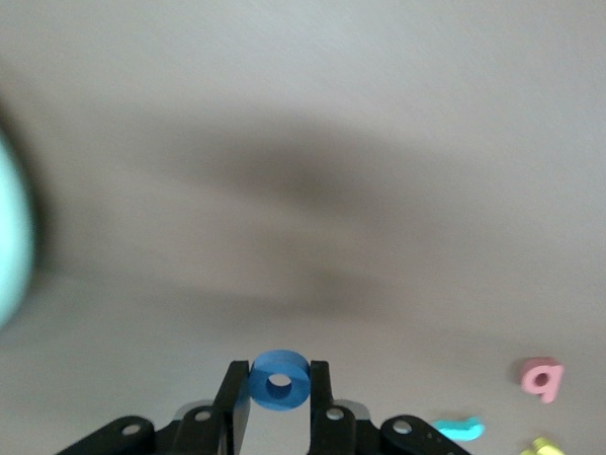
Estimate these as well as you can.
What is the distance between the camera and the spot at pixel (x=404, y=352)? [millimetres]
255 mm.
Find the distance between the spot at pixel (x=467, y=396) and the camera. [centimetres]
27.0 cm.
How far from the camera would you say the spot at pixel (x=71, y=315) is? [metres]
0.243 m.
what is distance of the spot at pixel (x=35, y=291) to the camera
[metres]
0.237 m.
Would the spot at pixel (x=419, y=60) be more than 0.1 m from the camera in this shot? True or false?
True.
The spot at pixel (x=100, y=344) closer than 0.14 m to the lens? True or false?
False.
